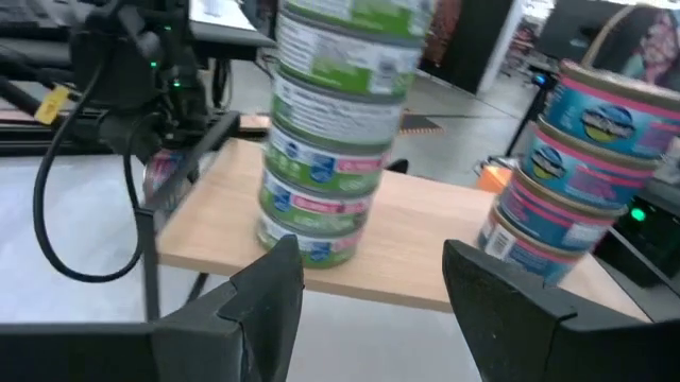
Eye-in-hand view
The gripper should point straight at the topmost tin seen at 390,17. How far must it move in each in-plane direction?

Right 1.0 cm / up 7.6 cm

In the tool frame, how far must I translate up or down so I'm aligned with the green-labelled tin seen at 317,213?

Down 3.1 cm

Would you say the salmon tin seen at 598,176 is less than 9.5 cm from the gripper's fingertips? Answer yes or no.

No

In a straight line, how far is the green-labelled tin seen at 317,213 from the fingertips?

10.8 cm

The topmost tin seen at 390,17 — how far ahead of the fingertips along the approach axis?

7.8 cm

